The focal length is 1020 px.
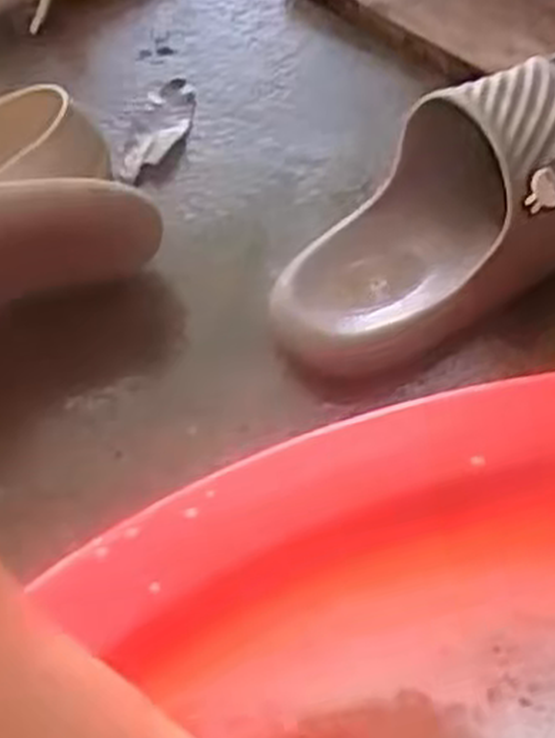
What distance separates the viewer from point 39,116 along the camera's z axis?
0.633m

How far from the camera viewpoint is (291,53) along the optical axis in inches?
29.25

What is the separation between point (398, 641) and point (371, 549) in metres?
0.046

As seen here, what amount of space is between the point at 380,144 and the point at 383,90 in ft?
0.174

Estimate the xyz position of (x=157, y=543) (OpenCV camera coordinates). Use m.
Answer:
(-0.042, 0.061, 0.355)

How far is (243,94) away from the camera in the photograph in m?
0.719

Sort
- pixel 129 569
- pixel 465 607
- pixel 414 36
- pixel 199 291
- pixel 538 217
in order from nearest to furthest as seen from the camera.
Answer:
pixel 129 569 < pixel 465 607 < pixel 538 217 < pixel 199 291 < pixel 414 36

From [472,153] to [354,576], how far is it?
306 millimetres

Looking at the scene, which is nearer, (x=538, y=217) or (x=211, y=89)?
(x=538, y=217)

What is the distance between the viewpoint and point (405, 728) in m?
0.372

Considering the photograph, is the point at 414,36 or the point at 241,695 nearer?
the point at 241,695

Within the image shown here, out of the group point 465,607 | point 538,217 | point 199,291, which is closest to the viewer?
point 465,607

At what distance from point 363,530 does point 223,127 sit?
41.3 centimetres

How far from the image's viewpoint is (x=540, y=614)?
390 mm

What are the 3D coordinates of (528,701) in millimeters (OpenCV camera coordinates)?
(94, 125, 375)

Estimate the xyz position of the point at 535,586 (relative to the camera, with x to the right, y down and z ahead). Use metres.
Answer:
(0.099, 0.084, 0.387)

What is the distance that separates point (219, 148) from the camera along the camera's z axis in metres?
0.698

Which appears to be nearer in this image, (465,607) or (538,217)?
(465,607)

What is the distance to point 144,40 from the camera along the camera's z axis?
29.38 inches

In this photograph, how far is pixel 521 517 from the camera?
376 millimetres

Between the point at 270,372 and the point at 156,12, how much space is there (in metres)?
0.320

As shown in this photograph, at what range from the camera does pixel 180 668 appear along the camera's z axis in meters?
0.356

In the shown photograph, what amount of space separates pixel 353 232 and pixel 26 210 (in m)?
0.192
